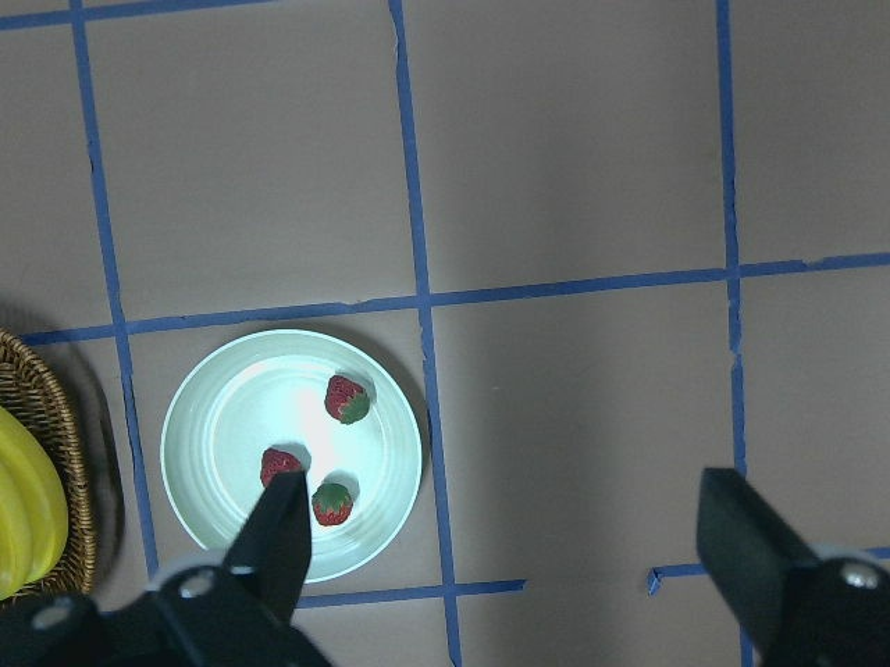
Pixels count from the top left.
Suppose you drive the end effector forward by 5.6 inches. Would you still come up short of the plate at (252,399)?
(A) No
(B) Yes
(B)
Q: lateral offset of the plate at (252,399) from the end effector's fingertips.
(A) right: 7.0 inches
(B) left: 7.0 inches
(B)
